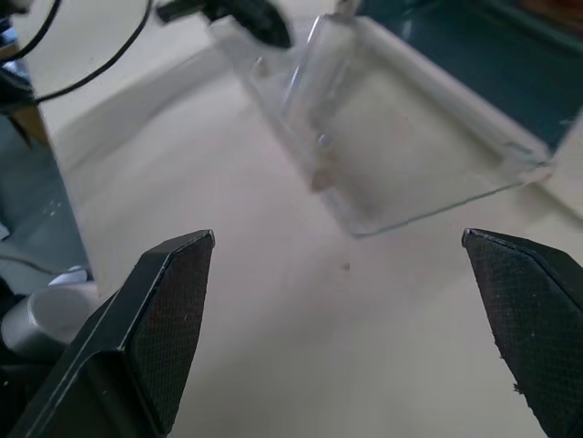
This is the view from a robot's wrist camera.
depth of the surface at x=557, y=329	2.6 in
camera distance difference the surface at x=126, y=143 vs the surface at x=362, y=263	4.5 in
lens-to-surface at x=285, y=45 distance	13.7 in
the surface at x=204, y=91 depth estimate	15.2 in
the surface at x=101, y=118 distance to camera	15.3 in
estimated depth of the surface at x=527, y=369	2.9 in
